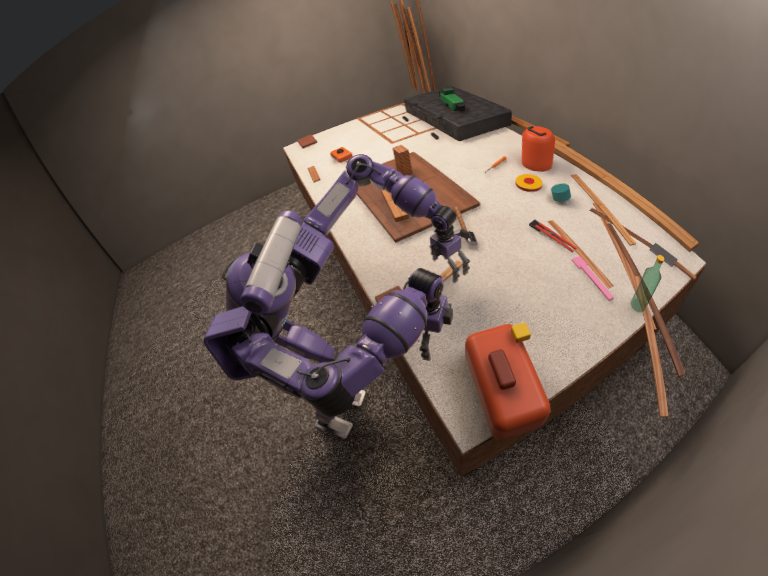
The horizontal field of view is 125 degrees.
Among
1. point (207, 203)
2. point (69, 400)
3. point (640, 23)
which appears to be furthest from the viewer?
point (207, 203)

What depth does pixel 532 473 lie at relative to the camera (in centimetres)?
147.8

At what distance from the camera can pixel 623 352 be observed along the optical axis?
118.3cm

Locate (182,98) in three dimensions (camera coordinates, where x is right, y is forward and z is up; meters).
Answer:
(-1.895, 2.595, 1.783)

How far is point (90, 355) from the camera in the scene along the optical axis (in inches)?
91.13

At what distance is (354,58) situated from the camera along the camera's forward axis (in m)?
3.053

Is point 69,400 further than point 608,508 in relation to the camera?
Yes

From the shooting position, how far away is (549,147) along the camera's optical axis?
65.90 inches

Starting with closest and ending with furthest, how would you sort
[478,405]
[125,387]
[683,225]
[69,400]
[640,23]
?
[478,405] → [640,23] → [683,225] → [69,400] → [125,387]

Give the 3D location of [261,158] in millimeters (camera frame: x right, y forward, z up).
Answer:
(-1291, 3382, 1364)

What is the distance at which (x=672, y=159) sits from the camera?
1412 mm

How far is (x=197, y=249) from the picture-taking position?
10.830 ft

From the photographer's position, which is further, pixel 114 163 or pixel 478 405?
pixel 114 163

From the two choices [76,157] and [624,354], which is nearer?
[624,354]

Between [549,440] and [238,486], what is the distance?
1.737 metres

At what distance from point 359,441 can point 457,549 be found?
779 mm

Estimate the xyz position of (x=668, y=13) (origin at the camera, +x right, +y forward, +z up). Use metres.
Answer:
(1.398, 0.930, 1.348)

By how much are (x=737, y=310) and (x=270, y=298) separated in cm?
237.1

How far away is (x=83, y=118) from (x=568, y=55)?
406.2 cm

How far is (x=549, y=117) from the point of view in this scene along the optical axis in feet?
7.226

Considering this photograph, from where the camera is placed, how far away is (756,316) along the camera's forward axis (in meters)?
1.163

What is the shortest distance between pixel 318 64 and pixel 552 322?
125.95 inches

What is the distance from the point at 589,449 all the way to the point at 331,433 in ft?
4.589
